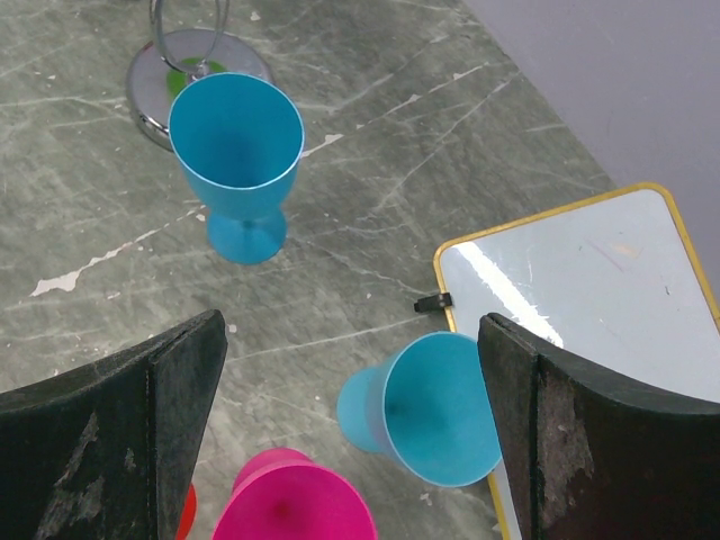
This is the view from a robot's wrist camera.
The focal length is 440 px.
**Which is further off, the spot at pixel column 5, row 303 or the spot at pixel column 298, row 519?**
In terms of distance to the camera, between the spot at pixel column 5, row 303 and the spot at pixel column 298, row 519 the larger belongs to the spot at pixel column 5, row 303.

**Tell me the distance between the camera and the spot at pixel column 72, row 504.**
The distance from the camera to the spot at pixel column 72, row 504 comes out to 7.0 centimetres.

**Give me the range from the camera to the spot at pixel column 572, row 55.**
The spot at pixel column 572, row 55 is at a depth of 51.9 centimetres.

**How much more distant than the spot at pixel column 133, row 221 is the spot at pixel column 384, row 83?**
Measured from the camera, the spot at pixel column 384, row 83 sits behind the spot at pixel column 133, row 221 by 11.6 centimetres.

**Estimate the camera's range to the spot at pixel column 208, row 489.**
The estimated depth of the spot at pixel column 208, row 489 from the camera is 35.4 centimetres.

